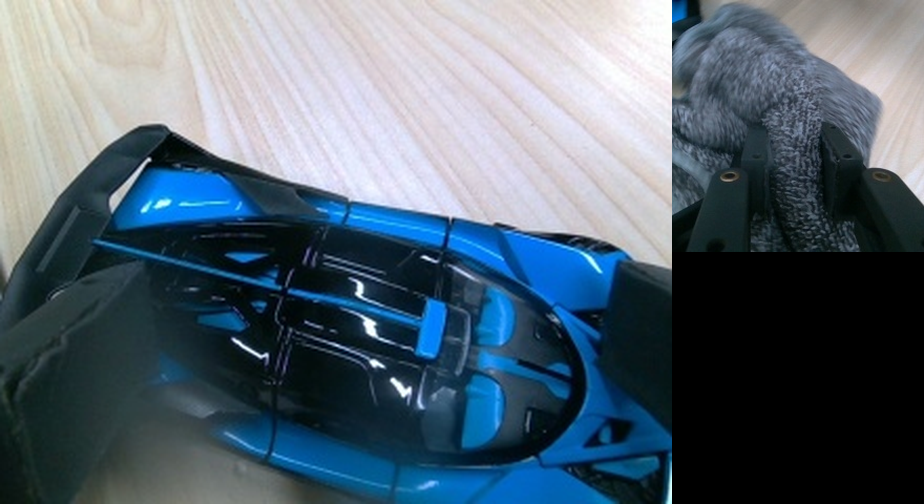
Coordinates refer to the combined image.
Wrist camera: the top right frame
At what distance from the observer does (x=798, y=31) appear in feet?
0.528

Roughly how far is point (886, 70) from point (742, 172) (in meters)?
0.146

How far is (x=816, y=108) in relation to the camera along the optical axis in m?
0.092

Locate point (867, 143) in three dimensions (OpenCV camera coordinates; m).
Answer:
(0.031, 0.008, 0.108)

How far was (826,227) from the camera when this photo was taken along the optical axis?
7.8 cm

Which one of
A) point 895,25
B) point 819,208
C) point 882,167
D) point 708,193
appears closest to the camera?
point 708,193

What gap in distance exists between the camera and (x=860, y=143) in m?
0.104

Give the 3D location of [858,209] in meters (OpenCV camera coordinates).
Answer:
(0.018, 0.026, 0.073)

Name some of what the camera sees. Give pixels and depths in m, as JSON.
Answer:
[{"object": "knitted cloth", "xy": [773, 100], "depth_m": 0.087}]

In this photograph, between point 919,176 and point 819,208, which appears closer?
point 819,208

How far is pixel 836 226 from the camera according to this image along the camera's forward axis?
79 millimetres

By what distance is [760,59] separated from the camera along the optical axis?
0.285ft

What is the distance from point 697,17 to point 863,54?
0.402 feet

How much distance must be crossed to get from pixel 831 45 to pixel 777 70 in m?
0.092

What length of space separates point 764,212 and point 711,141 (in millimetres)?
33

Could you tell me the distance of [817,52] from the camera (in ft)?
0.525

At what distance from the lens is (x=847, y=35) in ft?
0.575

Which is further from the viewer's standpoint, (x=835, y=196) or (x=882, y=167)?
(x=882, y=167)
